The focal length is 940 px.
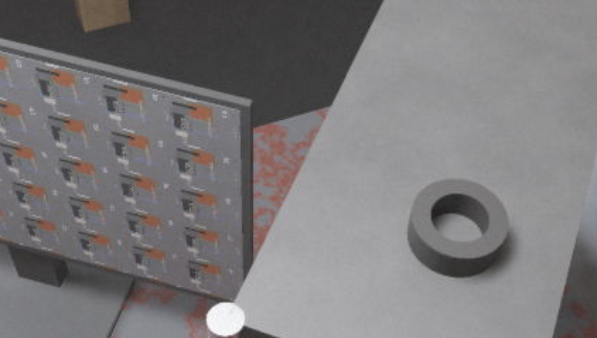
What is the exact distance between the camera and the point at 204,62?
2646 mm

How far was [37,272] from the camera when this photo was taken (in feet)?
3.824

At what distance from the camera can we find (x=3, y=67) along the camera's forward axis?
85.5 cm

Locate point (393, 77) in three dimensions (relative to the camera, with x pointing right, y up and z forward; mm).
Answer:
(60, 58, 592)

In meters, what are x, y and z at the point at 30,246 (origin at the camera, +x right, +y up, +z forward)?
(-0.307, -0.090, 1.099)

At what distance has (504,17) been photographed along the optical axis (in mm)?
631

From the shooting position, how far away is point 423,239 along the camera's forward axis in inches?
19.41

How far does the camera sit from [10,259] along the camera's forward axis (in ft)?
3.950

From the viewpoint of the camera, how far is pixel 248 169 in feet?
2.847

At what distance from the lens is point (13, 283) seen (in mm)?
1183

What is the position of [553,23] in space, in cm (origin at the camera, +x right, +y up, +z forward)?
(17.2, 9.8, 62.9)

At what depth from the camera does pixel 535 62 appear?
0.605 m
